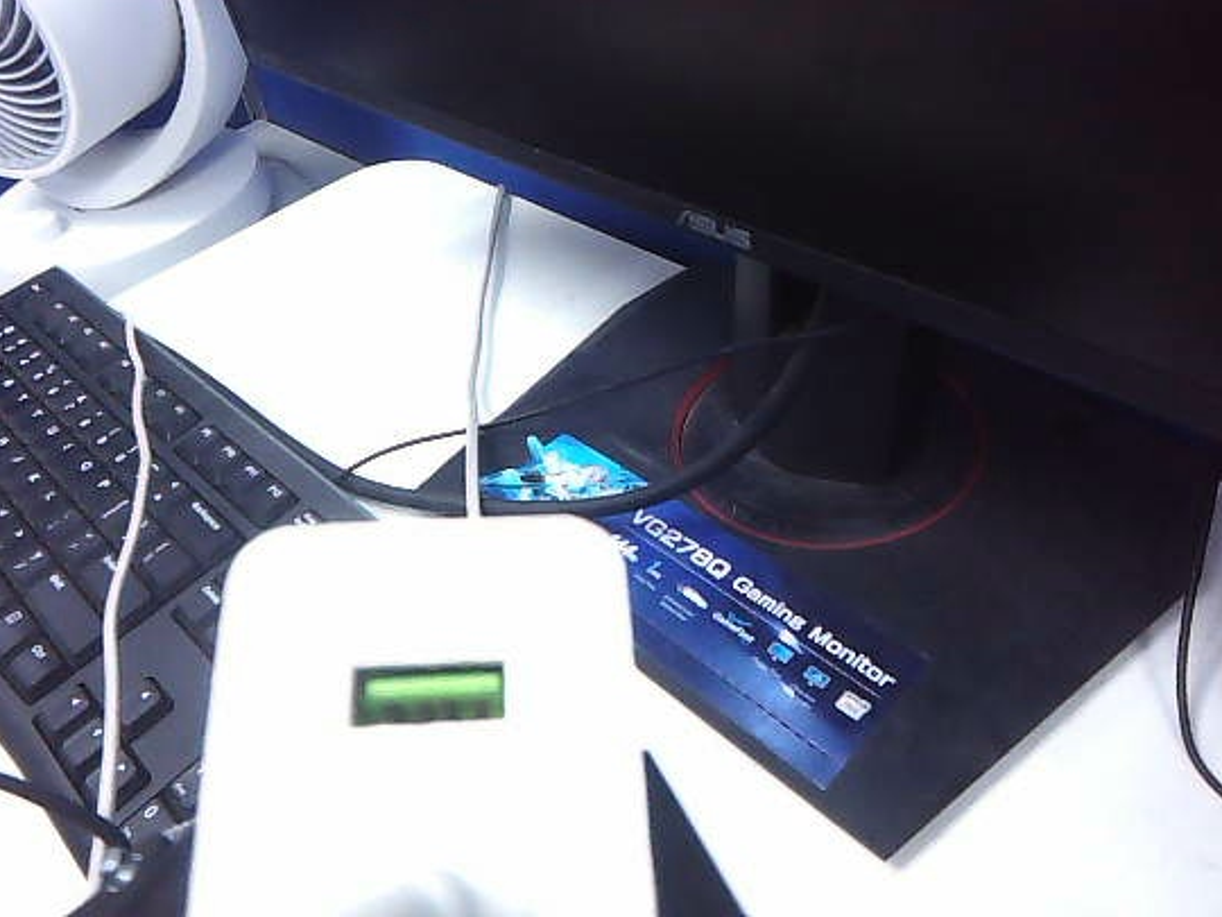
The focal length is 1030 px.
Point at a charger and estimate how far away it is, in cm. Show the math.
Pixel: (415, 703)
Opposite edges: (211, 716), (632, 716)
Size in pixels = 632 − 211 = 421 px
Real size ≈ 3.4 cm
Distance = focal length × real size / size in pixels = 1030 × 3.4 / 421 = 8.3 cm
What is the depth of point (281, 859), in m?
0.078
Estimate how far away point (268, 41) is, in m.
0.485
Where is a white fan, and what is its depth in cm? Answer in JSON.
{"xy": [19, 35], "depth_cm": 59.1}
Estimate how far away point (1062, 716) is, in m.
0.330
